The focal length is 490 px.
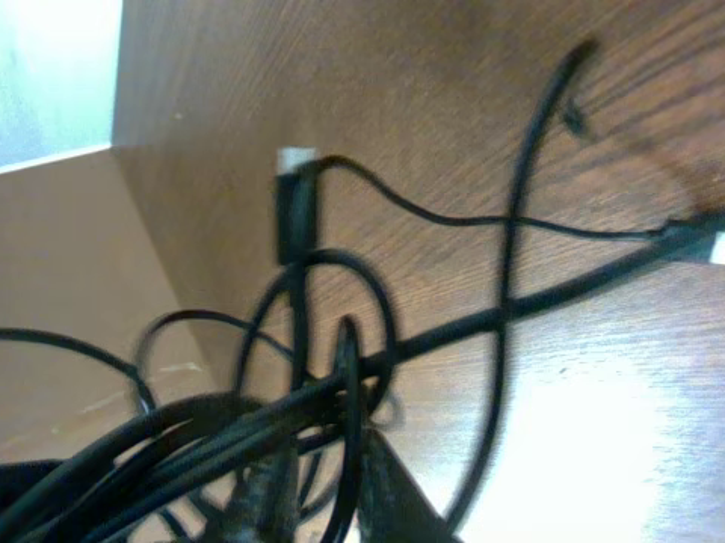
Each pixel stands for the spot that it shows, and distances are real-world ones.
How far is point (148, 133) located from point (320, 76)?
0.43 metres

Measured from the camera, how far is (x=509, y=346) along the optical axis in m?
0.27

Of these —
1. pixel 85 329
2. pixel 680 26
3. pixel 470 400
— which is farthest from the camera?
pixel 85 329

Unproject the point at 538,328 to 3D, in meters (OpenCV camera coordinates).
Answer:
(0.088, 0.028, 0.251)

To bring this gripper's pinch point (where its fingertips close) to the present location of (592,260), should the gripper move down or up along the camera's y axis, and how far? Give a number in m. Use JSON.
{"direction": "up", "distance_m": 0.039}

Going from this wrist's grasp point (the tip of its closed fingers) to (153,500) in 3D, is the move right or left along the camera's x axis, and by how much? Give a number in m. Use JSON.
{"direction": "left", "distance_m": 0.040}

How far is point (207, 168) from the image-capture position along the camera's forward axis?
52.3 cm

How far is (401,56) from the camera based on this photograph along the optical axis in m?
0.26

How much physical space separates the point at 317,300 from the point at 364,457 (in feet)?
1.14

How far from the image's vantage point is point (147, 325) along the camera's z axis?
0.81m

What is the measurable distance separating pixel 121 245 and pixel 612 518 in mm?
802

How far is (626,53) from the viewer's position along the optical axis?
0.18 m

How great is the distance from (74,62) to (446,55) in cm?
58.6

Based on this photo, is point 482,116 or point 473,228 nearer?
point 482,116

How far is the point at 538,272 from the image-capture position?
0.24 meters

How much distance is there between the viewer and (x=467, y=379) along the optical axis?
0.31 meters

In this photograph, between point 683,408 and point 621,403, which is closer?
point 683,408

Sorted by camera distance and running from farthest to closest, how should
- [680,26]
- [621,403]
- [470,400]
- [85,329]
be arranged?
[85,329] → [470,400] → [621,403] → [680,26]

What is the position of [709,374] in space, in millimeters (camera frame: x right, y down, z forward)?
(133, 40, 195)

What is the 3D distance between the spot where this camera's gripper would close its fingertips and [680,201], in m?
0.16

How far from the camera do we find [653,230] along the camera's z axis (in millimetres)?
191

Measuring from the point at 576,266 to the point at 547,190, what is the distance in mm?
36

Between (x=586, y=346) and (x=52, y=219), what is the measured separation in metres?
0.84

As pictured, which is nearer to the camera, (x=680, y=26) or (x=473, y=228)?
(x=680, y=26)

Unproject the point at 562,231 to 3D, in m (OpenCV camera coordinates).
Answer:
(0.088, -0.018, 0.221)

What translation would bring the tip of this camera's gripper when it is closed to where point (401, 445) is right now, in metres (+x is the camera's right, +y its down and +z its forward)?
(0.037, 0.108, 0.307)

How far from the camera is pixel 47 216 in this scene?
0.78 m
